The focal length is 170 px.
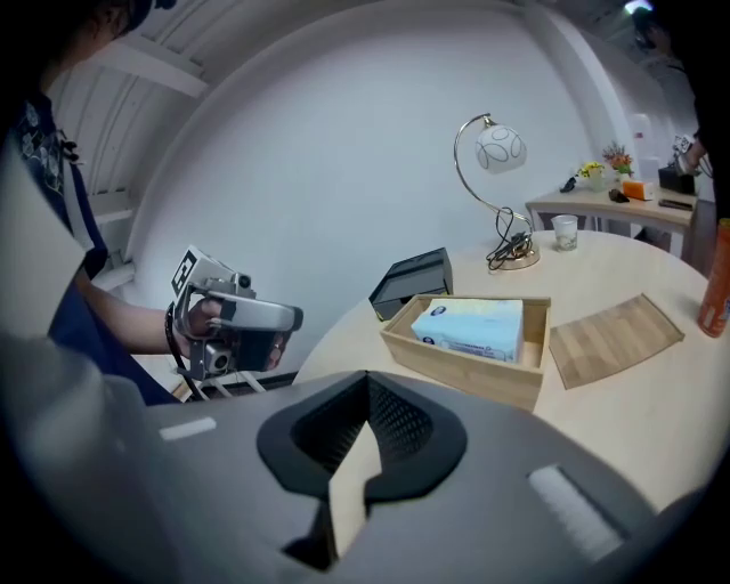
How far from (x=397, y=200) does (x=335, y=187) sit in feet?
1.33

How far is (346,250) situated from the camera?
3.766 ft

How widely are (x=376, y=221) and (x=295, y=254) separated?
613 millimetres

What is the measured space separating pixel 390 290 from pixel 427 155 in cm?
99.6

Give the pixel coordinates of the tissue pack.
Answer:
(470, 326)

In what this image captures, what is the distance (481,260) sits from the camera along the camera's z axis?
52.5 centimetres

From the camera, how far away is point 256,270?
4.029 feet

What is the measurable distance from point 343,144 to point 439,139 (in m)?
0.62

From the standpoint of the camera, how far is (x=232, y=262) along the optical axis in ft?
3.98

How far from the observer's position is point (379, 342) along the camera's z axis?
1.364ft

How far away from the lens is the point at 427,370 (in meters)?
0.26

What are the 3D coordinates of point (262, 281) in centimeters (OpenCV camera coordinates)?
(-82.3, -6.6, 125.6)

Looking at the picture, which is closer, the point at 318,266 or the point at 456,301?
the point at 456,301

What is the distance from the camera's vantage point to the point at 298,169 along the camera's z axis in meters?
0.97

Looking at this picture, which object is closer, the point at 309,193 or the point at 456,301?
the point at 456,301

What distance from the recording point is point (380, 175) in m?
0.97

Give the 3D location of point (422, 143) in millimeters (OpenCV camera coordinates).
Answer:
(361, -936, 876)

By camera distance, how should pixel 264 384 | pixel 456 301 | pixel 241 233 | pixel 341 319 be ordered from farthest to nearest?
pixel 264 384 → pixel 241 233 → pixel 341 319 → pixel 456 301
